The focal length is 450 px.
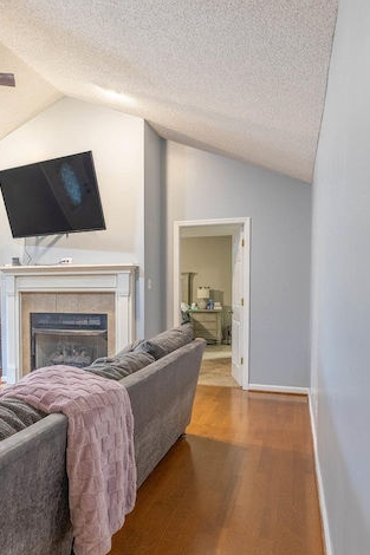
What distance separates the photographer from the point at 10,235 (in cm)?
552

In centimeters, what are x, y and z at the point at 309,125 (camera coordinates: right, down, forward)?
(74, -94, 311)

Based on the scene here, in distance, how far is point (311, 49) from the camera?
6.95 feet

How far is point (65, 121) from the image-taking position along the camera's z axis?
539 centimetres

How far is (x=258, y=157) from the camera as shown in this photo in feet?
14.8

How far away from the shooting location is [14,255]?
5478 mm

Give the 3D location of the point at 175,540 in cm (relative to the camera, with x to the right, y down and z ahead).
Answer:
(-5, 125, 209)

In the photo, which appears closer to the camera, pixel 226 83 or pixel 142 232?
pixel 226 83

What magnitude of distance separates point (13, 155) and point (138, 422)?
439 centimetres

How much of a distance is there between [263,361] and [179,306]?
1234mm

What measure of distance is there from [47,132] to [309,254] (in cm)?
330

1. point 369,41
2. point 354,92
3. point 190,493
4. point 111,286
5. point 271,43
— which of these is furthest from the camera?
point 111,286

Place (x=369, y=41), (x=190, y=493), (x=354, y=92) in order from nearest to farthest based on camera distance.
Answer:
(x=369, y=41) < (x=354, y=92) < (x=190, y=493)

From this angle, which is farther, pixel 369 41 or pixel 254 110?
pixel 254 110

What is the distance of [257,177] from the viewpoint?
17.1ft

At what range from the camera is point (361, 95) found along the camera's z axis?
4.20ft

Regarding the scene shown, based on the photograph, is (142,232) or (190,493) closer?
(190,493)

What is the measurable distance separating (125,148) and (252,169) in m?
1.41

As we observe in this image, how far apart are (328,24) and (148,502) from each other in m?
2.38

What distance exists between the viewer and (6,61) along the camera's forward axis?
452 cm

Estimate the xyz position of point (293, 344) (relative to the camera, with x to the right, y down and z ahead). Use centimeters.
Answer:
(110, 73, 505)

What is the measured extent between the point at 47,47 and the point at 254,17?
2353 mm

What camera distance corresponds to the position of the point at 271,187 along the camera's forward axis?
515 cm
